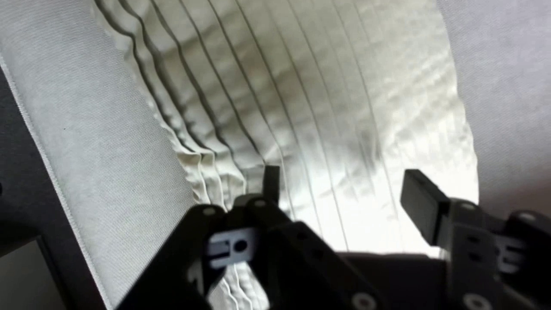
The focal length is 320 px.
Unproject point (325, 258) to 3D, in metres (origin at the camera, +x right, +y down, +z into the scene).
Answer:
(0.013, 0.028, 0.085)

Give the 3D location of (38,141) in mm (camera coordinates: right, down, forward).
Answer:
(-247, -15, 326)

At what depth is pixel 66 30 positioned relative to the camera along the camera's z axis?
0.949ft

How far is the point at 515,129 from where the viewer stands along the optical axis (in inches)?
12.92

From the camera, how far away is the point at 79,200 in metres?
0.326

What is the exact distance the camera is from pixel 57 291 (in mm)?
922

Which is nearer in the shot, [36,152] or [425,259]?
[425,259]

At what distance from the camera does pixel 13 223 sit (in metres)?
0.890

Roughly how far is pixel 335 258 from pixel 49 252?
3.542 feet

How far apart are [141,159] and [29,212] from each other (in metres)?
0.806

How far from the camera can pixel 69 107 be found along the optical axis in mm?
304

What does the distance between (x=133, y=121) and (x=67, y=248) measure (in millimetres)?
801

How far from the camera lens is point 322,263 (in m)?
0.083

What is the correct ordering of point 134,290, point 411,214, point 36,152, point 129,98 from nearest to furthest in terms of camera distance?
point 134,290 < point 411,214 < point 129,98 < point 36,152

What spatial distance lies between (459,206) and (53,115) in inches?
13.78

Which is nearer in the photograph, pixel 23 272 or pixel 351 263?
pixel 351 263

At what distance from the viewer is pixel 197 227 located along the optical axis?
0.105 meters

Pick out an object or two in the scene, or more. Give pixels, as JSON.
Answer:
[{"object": "pleated pillow", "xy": [309, 86]}]
